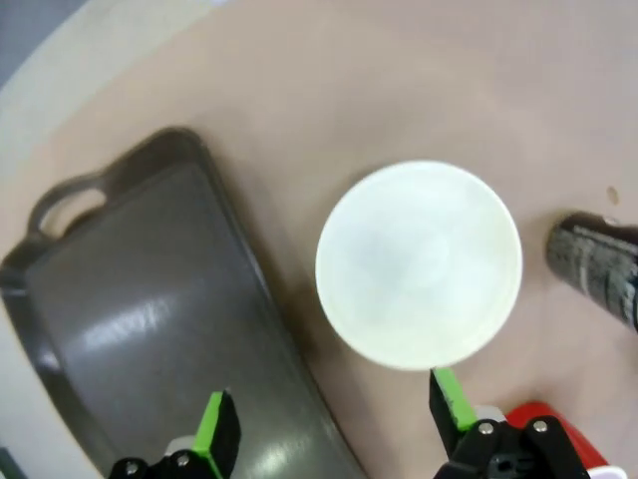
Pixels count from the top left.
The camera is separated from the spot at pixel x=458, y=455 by 80 mm.
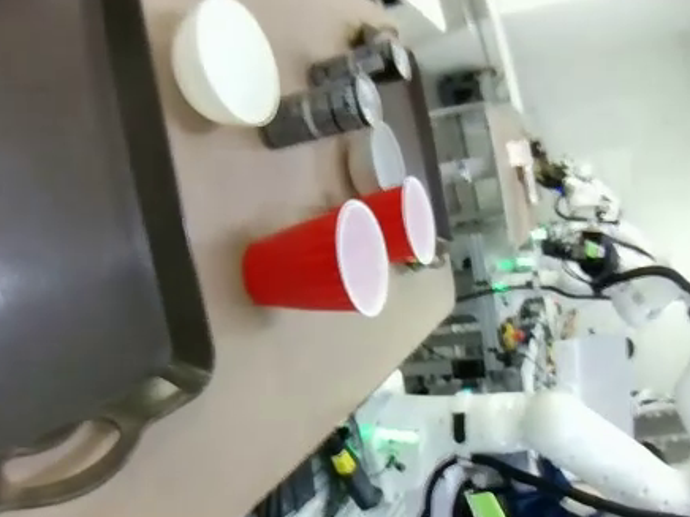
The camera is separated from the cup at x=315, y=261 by 443 mm.
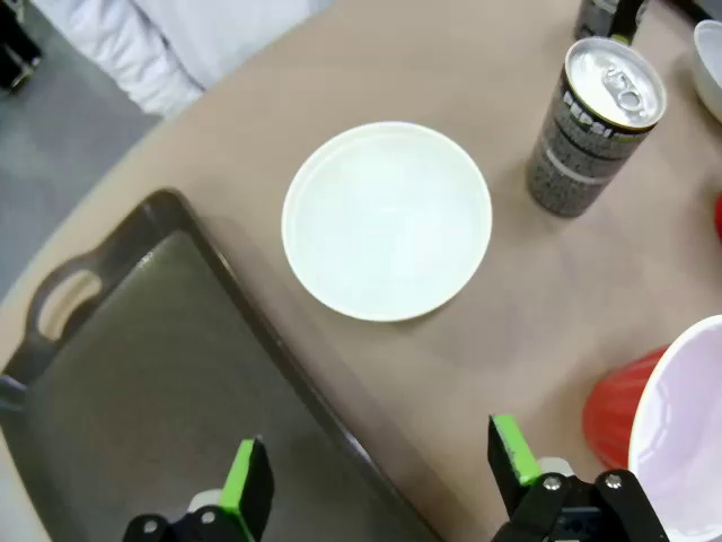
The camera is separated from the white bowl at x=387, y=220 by 253 mm.
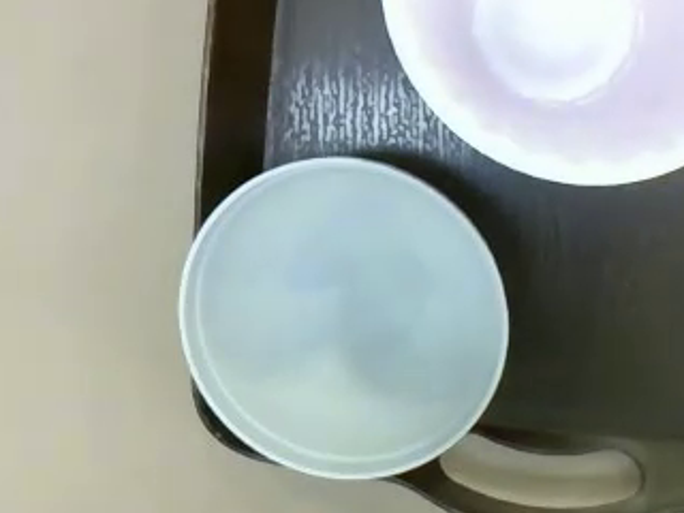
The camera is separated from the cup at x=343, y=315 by 314 mm.
